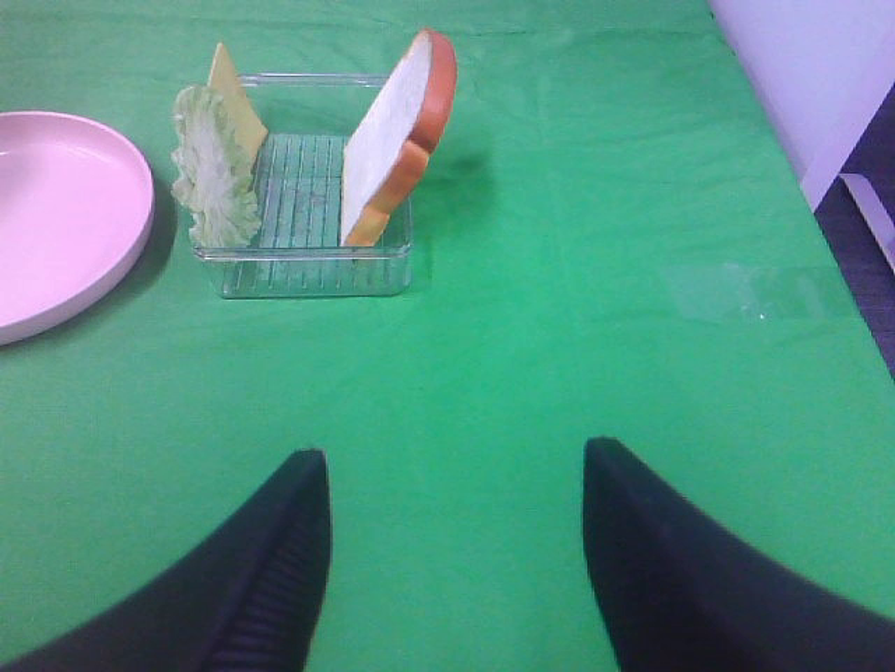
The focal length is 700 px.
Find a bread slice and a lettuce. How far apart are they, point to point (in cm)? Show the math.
Bread slice: at (393, 143), depth ≈ 43.3 cm
Lettuce: at (213, 188), depth ≈ 44.0 cm
Offset across the image ≈ 11.7 cm
Depth offset = 44.0 − 43.3 = 0.7 cm
Total distance = √(offset across the image² + depth offset²) = √(11.7² + 0.7²) = 11.7 cm
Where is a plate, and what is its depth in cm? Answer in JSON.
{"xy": [76, 181], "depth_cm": 50.2}
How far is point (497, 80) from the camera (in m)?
0.64
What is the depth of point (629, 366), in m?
0.44
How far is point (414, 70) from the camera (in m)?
0.44
